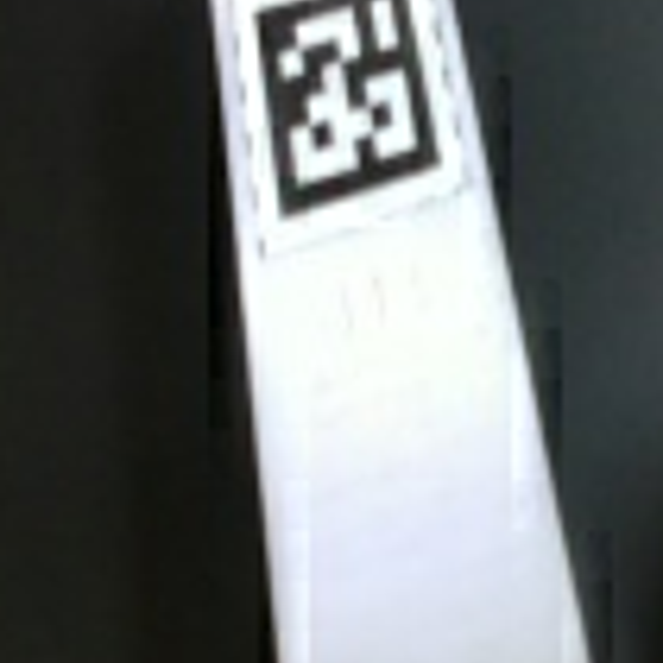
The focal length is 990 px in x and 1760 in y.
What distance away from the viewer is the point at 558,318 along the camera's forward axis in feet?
0.49

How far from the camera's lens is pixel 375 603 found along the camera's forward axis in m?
0.10

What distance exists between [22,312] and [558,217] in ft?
0.27

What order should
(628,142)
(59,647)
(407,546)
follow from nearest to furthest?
(407,546), (59,647), (628,142)

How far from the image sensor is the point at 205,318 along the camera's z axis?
0.501ft

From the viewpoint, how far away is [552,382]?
0.14 meters

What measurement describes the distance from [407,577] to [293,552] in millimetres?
12

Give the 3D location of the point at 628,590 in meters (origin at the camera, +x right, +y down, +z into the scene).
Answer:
(0.041, 0.020, 0.134)

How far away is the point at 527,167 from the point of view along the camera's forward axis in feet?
0.52

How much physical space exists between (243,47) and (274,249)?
0.02 m

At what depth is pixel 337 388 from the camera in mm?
110

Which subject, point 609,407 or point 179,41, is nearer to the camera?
point 609,407

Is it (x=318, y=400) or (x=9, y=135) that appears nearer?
(x=318, y=400)

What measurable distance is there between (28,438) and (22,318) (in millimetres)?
12

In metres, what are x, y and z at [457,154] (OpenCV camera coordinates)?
(0.015, -0.012, 0.120)

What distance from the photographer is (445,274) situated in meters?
0.11

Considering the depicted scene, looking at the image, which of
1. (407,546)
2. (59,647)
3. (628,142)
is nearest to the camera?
(407,546)

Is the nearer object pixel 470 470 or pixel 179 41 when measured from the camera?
pixel 470 470

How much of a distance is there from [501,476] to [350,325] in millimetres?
20

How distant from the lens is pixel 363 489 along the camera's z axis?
0.11m

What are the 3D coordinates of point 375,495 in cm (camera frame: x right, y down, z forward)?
(0.5, 1.0, 10.5)

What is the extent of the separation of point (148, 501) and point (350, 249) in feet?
0.14

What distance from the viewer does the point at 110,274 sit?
156mm
